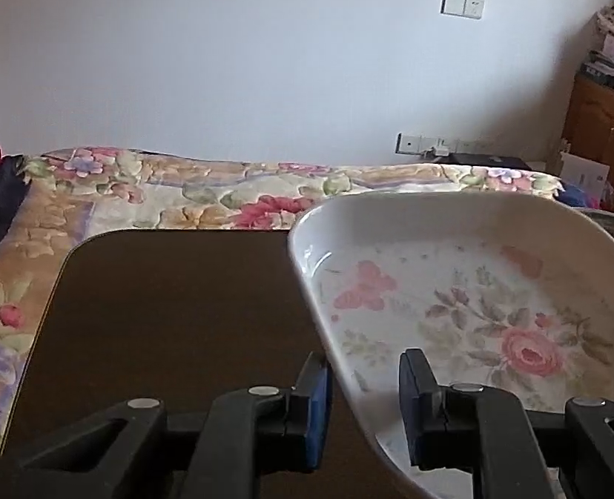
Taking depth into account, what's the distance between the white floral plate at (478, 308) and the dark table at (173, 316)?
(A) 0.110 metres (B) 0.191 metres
B
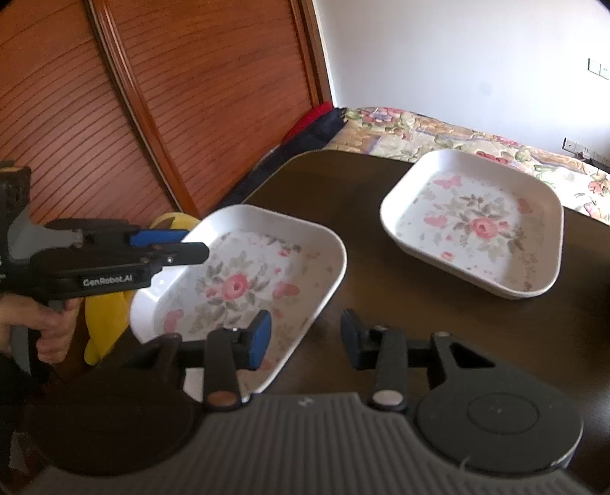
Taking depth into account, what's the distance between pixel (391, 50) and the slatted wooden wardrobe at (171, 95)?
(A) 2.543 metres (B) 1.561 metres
B
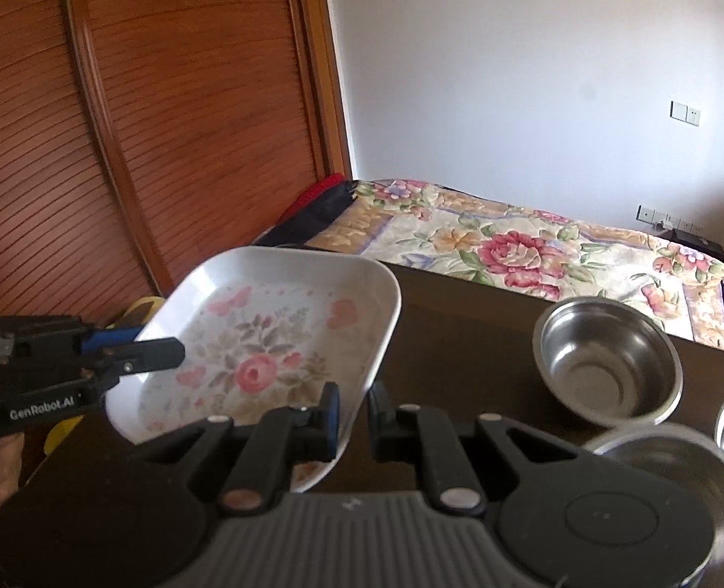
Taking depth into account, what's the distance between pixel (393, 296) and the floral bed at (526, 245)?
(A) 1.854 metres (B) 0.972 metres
B
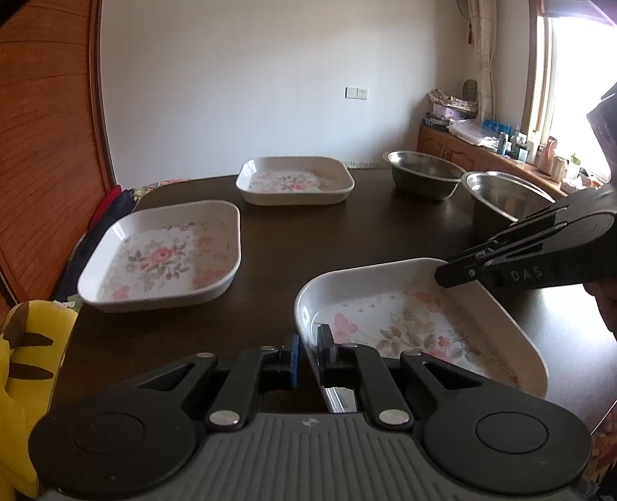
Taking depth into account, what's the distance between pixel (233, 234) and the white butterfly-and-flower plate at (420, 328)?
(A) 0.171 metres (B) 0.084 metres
A
